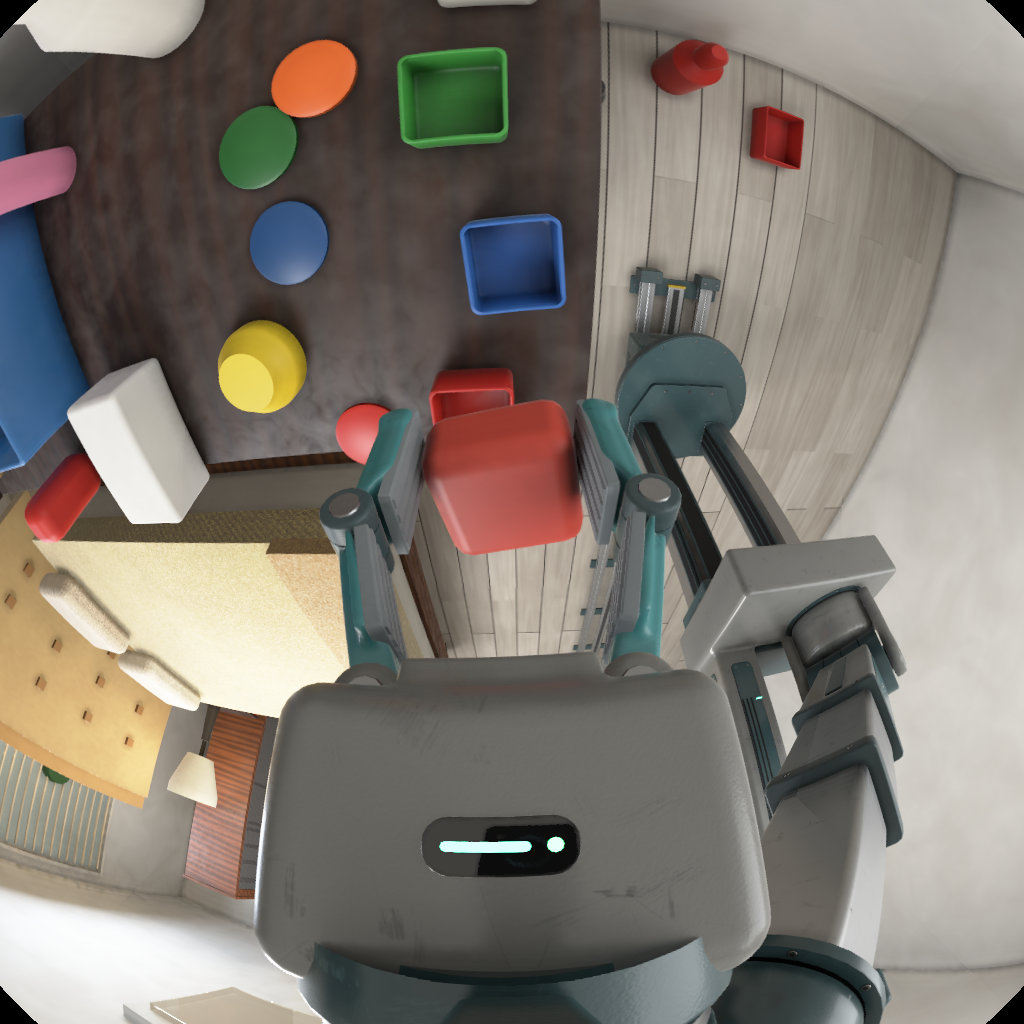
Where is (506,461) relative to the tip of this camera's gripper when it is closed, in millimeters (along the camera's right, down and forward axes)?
(3, 4, -10)

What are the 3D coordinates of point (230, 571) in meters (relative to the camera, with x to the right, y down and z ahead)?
(-0.908, 0.192, 1.138)

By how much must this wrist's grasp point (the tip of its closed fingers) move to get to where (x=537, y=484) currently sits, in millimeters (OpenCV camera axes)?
(12, 10, -4)

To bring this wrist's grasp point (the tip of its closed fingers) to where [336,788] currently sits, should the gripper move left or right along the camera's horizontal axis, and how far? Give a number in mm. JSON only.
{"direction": "left", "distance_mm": 19}

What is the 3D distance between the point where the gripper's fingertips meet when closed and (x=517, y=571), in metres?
1.99

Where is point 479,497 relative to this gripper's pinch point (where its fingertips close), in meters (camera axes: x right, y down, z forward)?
(-0.006, 0.014, -0.001)

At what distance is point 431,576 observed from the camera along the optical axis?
2.12 metres

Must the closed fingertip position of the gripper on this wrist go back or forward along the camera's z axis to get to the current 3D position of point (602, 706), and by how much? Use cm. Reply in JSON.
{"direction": "back", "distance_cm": 8.3}

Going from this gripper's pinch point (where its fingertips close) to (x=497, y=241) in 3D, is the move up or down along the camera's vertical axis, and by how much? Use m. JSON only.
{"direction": "up", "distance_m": 0.251}

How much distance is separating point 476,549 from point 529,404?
5.5 centimetres

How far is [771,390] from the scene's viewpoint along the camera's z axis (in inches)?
54.70

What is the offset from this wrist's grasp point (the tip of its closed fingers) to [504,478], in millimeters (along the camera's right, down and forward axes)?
(2, 9, -6)

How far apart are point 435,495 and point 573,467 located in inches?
1.79

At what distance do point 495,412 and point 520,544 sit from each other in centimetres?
4.8

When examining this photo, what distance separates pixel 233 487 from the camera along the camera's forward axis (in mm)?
1264

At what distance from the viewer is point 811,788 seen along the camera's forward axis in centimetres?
16.6

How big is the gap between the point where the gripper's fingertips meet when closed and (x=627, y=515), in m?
0.05

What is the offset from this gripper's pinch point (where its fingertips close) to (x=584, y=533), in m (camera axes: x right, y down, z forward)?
(0.339, 0.118, 1.785)

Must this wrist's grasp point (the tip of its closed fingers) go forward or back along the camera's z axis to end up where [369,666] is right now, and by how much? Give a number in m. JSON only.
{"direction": "back", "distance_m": 0.065}

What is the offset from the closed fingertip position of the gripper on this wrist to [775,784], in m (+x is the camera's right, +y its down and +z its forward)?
(0.171, 0.191, 0.055)
